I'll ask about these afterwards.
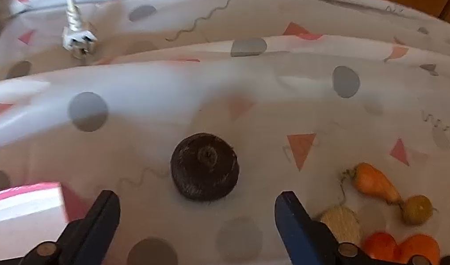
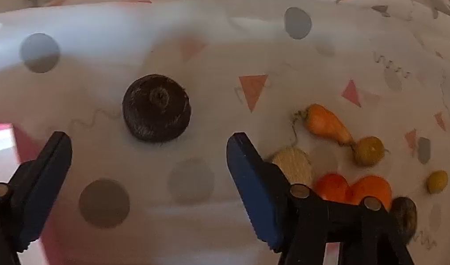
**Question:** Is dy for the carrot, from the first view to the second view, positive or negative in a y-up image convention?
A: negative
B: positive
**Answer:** B

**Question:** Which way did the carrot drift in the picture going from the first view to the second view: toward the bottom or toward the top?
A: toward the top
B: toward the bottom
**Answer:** A

